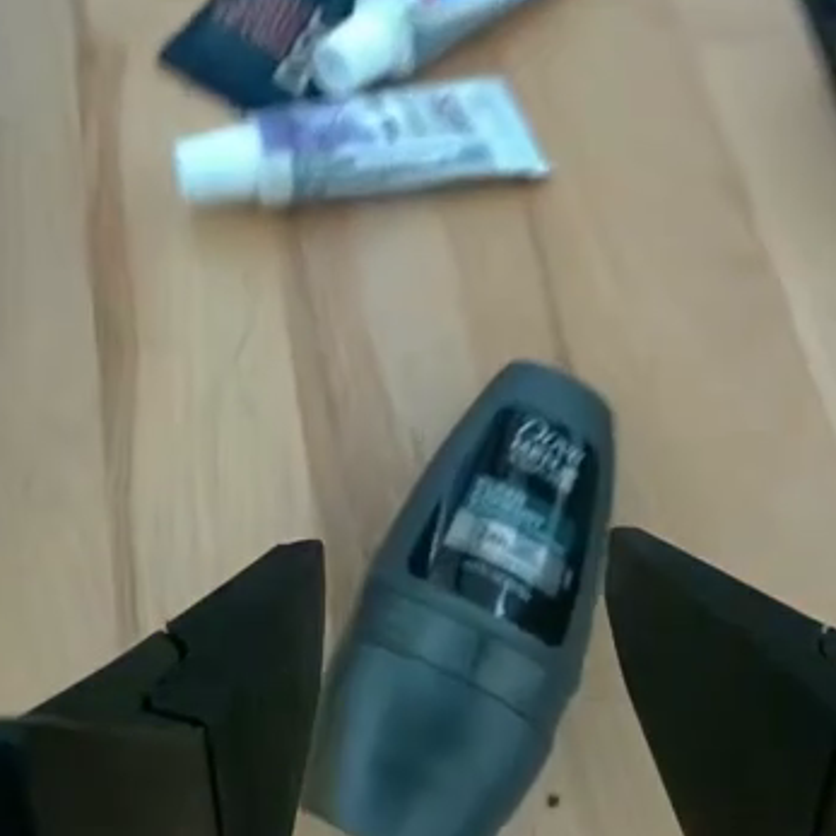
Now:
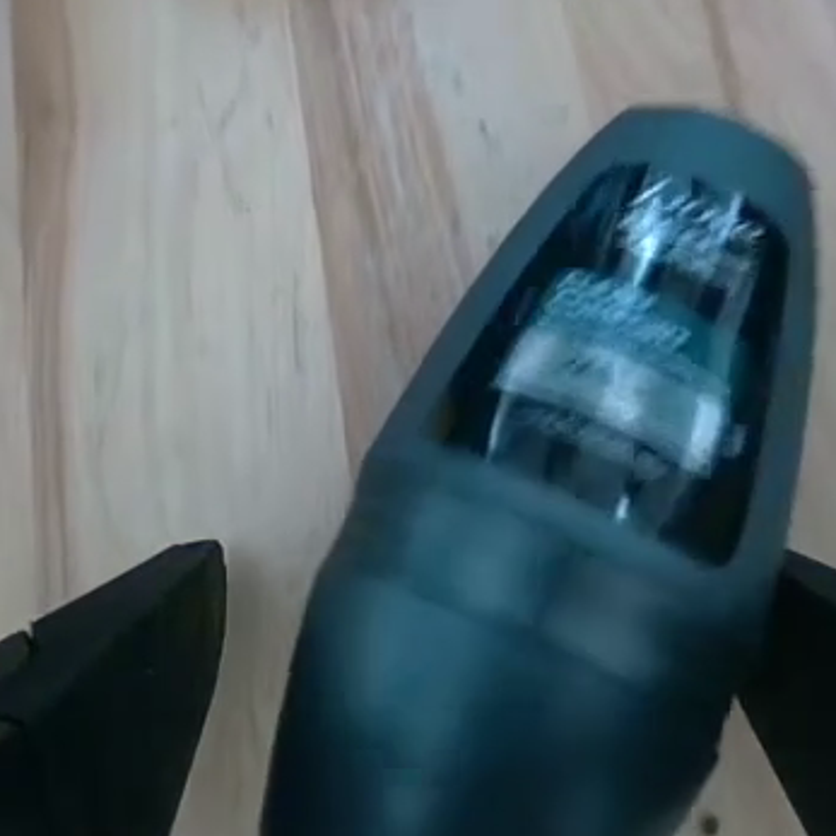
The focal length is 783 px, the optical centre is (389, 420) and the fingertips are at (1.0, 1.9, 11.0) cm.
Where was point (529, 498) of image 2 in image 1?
[459, 608]
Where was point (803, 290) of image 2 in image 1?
[610, 486]
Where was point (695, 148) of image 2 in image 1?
[548, 395]
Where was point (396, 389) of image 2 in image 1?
[355, 529]
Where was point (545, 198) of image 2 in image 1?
[464, 424]
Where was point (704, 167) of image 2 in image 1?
[554, 409]
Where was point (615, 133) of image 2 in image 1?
[504, 382]
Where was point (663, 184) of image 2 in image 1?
[533, 422]
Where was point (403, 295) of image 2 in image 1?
[357, 470]
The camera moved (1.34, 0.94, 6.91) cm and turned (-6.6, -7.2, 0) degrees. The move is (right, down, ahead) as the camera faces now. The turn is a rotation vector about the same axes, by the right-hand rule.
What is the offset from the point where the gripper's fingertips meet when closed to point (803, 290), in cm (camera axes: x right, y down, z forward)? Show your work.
Same point in image 1: (610, 486)
Lens distortion: small
With the camera's turn undone = (610, 486) rotated by (6.6, 7.2, 0) degrees = (720, 396)
Parallax in y = 396 − 290 = 106 px
Pixels from centre = 396 − 420 = -24 px
Depth = (focal length × move down − pixels from centre × move ahead) / parallax = (783 × 0.94 − (-24) × 6.91) / 106 = (736.02 − (-165.84)) / 106 = 901.86 / 106 = 8.5 cm
Right of the camera = (x − centre x) × depth / focal length = (803 − 389) × 8.5 / 783 = 4.5 cm
Down from the camera = (y − centre y) × depth / focal length = (290 − 420) × 8.5 / 783 = -1.4 cm
Offset = (right, down, depth) − fingertips = (4.5, -1.4, 8.5) − (1.0, 1.9, 11.0) = (3.5, -3.3, -2.5) cm
Between the fingers? no
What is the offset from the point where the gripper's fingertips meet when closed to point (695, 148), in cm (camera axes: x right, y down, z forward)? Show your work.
Same point in image 1: (548, 395)
Lens distortion: small
With the camera's turn undone = (548, 395) rotated by (6.6, 7.2, 0) degrees = (656, 301)
Parallax in y = 301 − 148 = 153 px
Pixels from centre = 301 − 420 = -119 px
Depth = (focal length × move down − pixels from centre × move ahead) / parallax = (783 × 0.94 − (-119) × 6.91) / 153 = (736.02 − (-822.29)) / 153 = 1558.31 / 153 = 10.2 cm
Right of the camera = (x − centre x) × depth / focal length = (695 − 389) × 10.2 / 783 = 4.0 cm
Down from the camera = (y − centre y) × depth / focal length = (148 − 420) × 10.2 / 783 = -3.5 cm
Offset = (right, down, depth) − fingertips = (4.0, -3.5, 10.2) − (1.0, 1.9, 11.0) = (3.0, -5.4, -0.8) cm
Between the fingers? no
